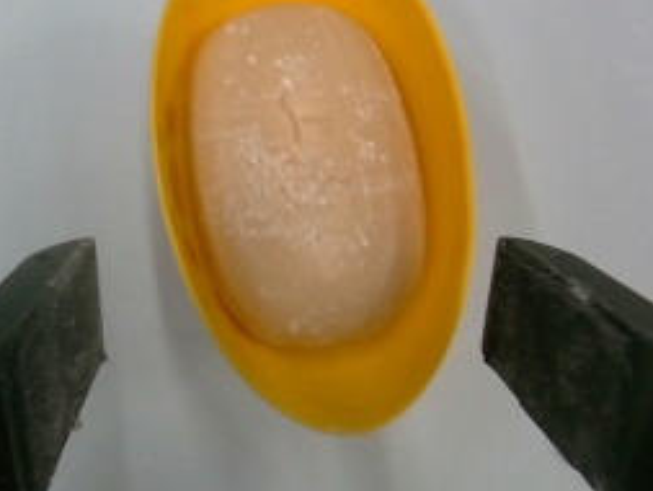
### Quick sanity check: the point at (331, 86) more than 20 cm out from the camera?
No

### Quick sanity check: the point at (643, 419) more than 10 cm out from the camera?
No

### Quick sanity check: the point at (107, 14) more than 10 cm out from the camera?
Yes

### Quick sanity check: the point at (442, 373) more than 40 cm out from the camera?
No

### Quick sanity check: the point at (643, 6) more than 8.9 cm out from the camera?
Yes

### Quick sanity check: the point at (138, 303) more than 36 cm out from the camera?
No

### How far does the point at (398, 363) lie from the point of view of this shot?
13.2 cm

